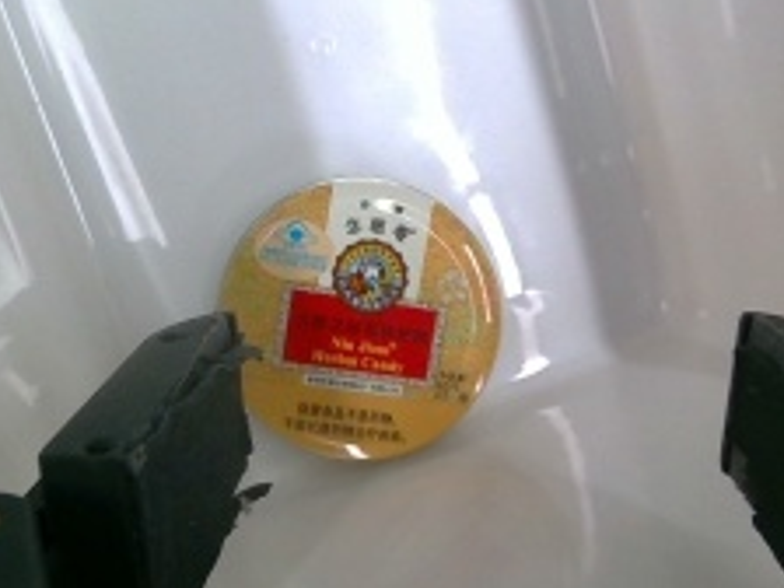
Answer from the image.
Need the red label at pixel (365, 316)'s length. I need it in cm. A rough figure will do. 4cm
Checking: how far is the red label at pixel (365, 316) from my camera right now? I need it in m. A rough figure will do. 0.19m
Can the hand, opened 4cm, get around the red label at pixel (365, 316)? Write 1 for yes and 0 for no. 1
